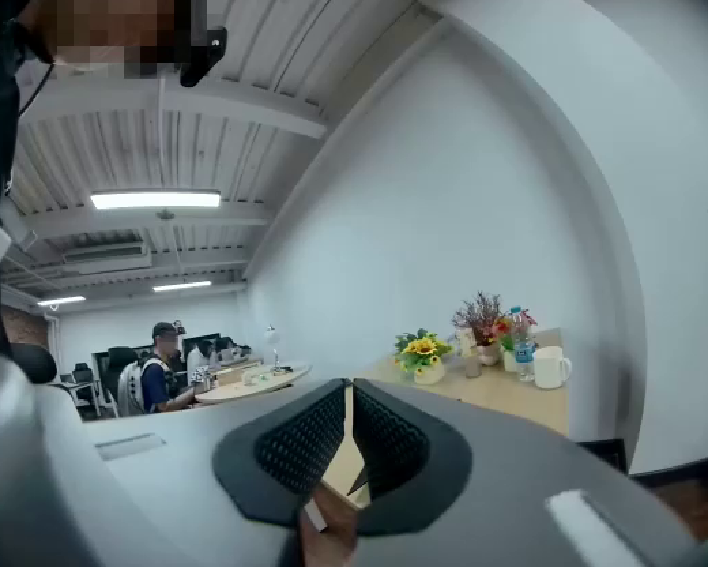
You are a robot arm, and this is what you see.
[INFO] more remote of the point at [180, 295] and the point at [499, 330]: point at [180, 295]
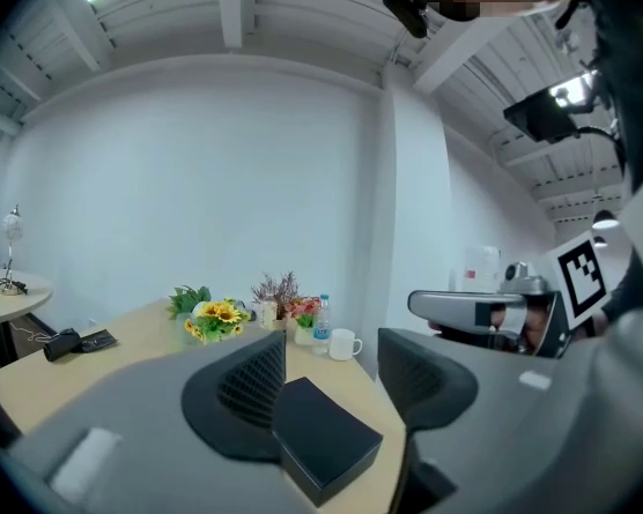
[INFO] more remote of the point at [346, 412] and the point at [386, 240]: point at [386, 240]
